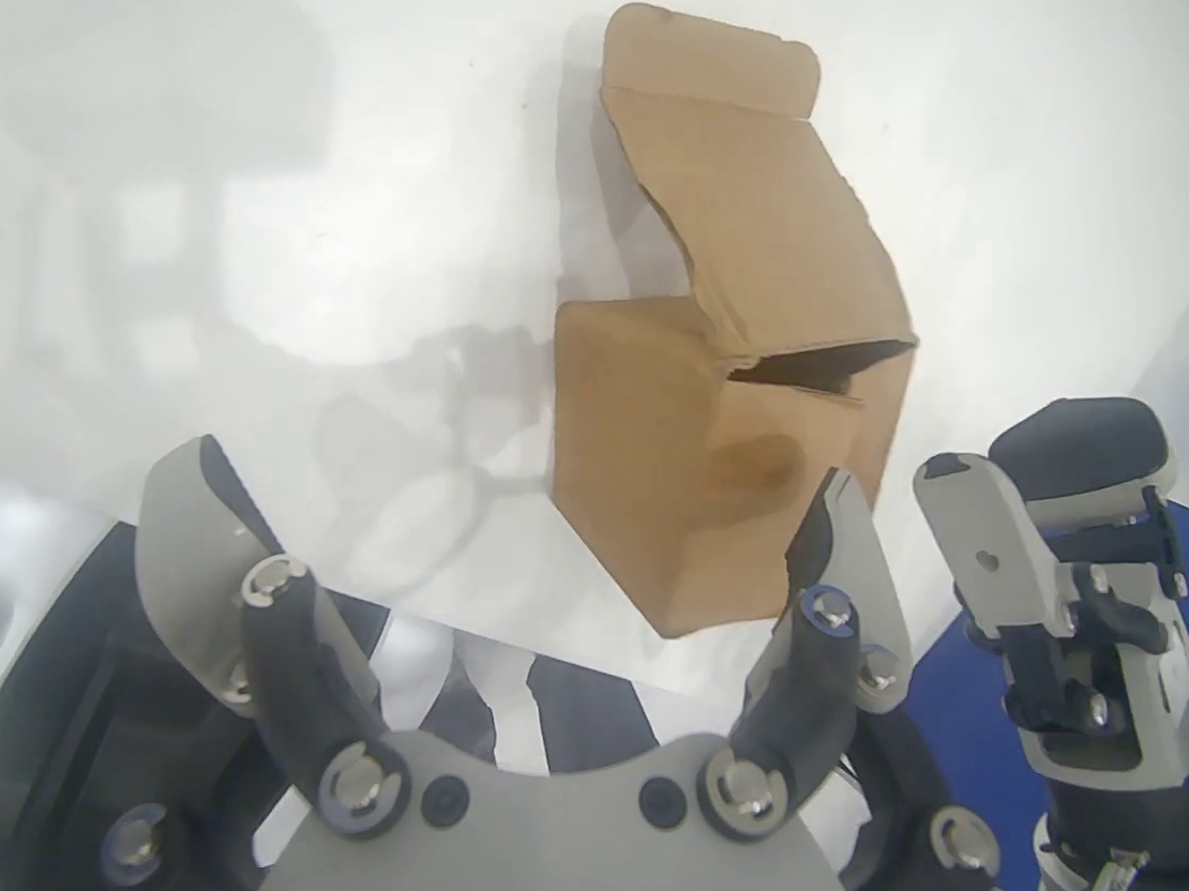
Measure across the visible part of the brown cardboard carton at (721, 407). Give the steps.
Physical size ≈ 18.0 cm
Opposite edges: (683, 633), (785, 42)
Size in the image = √((785 - 683)² + (633 - 42)²) = 600 px
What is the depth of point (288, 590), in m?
0.08
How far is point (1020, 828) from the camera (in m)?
0.41
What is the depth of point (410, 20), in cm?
12.8
